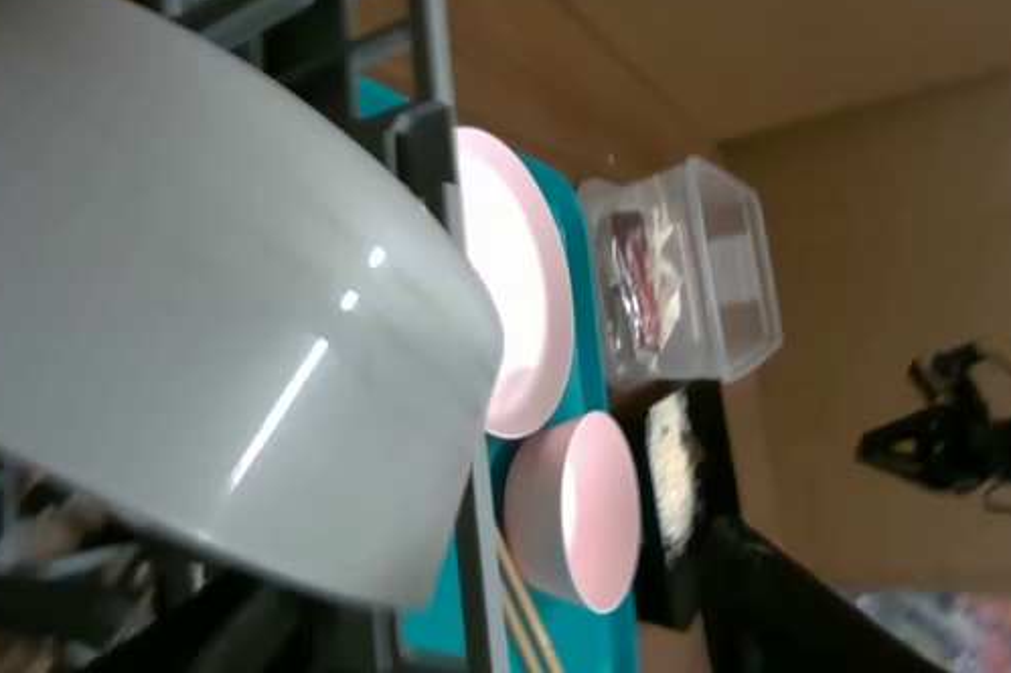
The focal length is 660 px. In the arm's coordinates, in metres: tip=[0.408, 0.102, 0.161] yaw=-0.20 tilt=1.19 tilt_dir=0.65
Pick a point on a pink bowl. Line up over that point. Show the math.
Pink bowl: at (570, 487)
Spot straight below the gripper: (3, 528)
Offset right in the image ~ 0.271 m
Offset up in the image ~ 0.023 m
Image right, in the arm's axes = (cos(yaw), sin(yaw)) = (cos(-0.20), sin(-0.20)) = (0.980, -0.199)
Image up, in the arm's axes = (-sin(yaw), cos(yaw)) = (0.199, 0.980)
Move = offset right * image right + offset up * image up = 0.271 * (0.980, -0.199) + 0.023 * (0.199, 0.980) = (0.270, -0.031) m
Goal = tip + move = (0.408, 0.102) + (0.270, -0.031) = (0.678, 0.071) m
Length of the move = sqrt(0.270**2 + (-0.031)**2) = 0.272 m
Lined up already (within 0.02 m)? 0.272 >= 0.02, so no
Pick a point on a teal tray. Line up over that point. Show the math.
Teal tray: at (596, 639)
Spot straight below the gripper: (3, 528)
Offset right in the image ~ 0.393 m
Offset up in the image ~ -0.077 m
Image right, in the arm's axes = (cos(yaw), sin(yaw)) = (cos(-0.20), sin(-0.20)) = (0.980, -0.199)
Image up, in the arm's axes = (-sin(yaw), cos(yaw)) = (0.199, 0.980)
Move = offset right * image right + offset up * image up = 0.393 * (0.980, -0.199) + (-0.077) * (0.199, 0.980) = (0.370, -0.154) m
Goal = tip + move = (0.408, 0.102) + (0.370, -0.154) = (0.778, -0.052) m
Length of the move = sqrt(0.370**2 + (-0.154)**2) = 0.401 m
Lined up already (within 0.02 m)? 0.401 >= 0.02, so no
